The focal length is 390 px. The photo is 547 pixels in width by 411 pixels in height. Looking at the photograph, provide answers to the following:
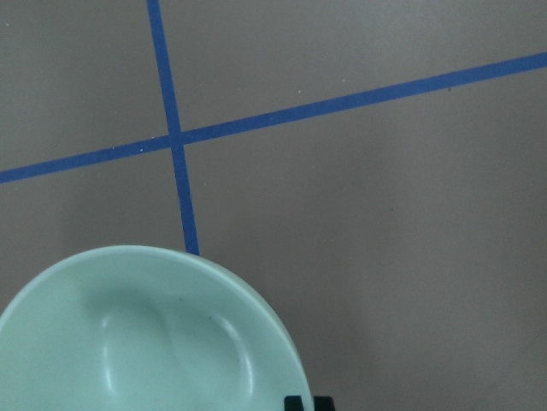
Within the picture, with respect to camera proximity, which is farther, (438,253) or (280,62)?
(280,62)

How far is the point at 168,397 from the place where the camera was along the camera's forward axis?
0.687 feet

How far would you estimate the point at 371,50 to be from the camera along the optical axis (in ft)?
0.918

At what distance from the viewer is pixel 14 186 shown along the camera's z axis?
1.064 ft

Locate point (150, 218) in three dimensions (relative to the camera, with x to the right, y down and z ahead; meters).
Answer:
(-0.094, 0.011, 0.301)

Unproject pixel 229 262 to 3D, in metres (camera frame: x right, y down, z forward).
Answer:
(-0.032, 0.043, 0.289)

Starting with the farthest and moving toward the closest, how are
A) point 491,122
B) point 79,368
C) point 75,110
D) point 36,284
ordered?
1. point 75,110
2. point 491,122
3. point 79,368
4. point 36,284

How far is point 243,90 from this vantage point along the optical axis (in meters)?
0.294

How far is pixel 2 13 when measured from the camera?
0.337m

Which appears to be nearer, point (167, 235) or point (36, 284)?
point (36, 284)

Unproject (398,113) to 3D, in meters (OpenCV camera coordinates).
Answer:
(0.087, -0.063, 0.274)

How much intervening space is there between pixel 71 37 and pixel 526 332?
15.83 inches

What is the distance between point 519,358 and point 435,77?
0.634 ft

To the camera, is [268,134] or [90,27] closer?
[268,134]

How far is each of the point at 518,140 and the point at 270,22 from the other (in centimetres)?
19.2

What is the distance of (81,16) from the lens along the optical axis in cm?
32.2

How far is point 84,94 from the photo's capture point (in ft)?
1.040

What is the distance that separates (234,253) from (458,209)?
158 mm

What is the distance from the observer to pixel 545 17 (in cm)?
26.2

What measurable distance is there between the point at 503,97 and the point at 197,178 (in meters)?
0.220

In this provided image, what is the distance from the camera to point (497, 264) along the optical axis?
0.259 metres

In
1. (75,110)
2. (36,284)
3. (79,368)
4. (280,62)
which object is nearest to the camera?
(36,284)

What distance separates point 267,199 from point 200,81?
4.10 inches
